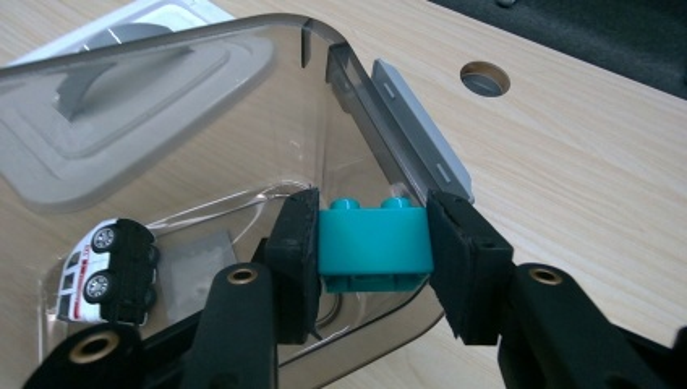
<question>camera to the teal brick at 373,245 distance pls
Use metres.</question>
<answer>0.093m.</answer>
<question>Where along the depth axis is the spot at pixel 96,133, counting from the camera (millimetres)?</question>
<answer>194mm.</answer>
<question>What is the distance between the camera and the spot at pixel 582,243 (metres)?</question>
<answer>0.264m.</answer>
